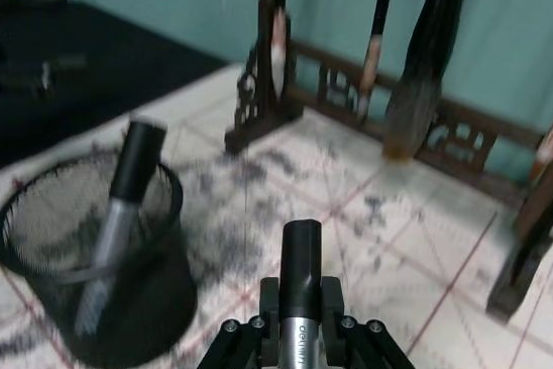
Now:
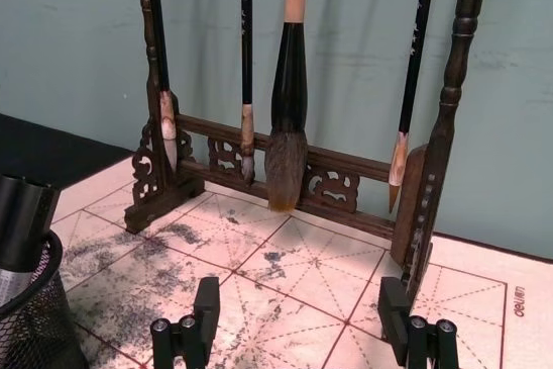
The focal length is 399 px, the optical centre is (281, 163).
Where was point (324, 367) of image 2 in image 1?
[424, 330]
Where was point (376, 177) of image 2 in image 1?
[520, 140]
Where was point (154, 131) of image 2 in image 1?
[262, 53]
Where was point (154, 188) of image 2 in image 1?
[255, 110]
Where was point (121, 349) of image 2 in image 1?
[224, 277]
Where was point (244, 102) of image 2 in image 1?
[373, 33]
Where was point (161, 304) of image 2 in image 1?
[262, 236]
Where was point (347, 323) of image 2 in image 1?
[450, 288]
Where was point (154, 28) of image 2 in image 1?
out of view
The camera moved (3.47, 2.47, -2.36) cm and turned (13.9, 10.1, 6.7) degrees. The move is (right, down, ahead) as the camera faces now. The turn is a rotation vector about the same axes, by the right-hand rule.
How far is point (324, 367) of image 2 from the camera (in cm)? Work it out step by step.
Match in image 1: (424, 330)
Lens distortion: small
With the camera's turn undone = (424, 330) rotated by (-13.9, -10.1, -6.7) degrees = (388, 429)
Disparity in x = 388 - 324 = 64 px
Pixels from centre = 388 - 281 = 107 px
Depth = (focal length · move right - pixels from centre · move ahead) / disparity = (399 · 3.47 - 107 · (-2.36)) / 64 = (1384.53 - (-252.52)) / 64 = 1637.05 / 64 = 25.6 cm
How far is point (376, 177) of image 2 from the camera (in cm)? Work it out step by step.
Match in image 1: (520, 140)
Lens distortion: small
With the camera's turn undone = (520, 140) rotated by (-13.9, -10.1, -6.7) degrees = (436, 214)
Disparity in x = 436 - 376 = 60 px
Pixels from centre = 436 - 281 = 155 px
Depth = (focal length · move right - pixels from centre · move ahead) / disparity = (399 · 3.47 - 155 · (-2.36)) / 60 = (1384.53 - (-365.8)) / 60 = 1750.33 / 60 = 29.2 cm
